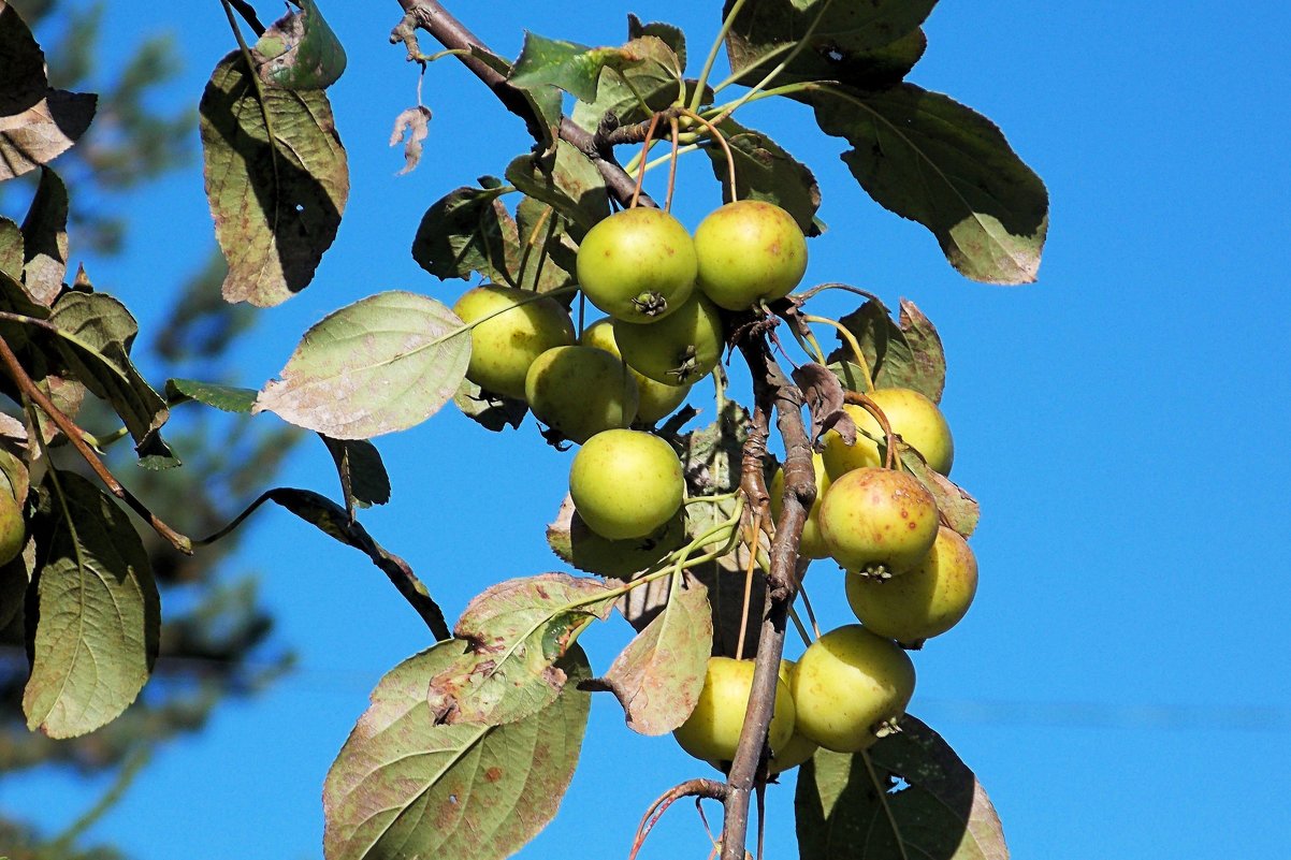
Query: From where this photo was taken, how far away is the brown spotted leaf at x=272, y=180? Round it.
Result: 66 centimetres.
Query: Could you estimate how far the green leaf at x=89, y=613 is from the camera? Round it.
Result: 64 centimetres.
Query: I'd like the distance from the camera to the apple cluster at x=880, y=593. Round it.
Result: 55 centimetres.
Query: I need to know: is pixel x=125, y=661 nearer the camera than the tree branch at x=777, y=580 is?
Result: No.
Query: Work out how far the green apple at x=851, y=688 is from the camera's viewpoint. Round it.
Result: 54 centimetres.
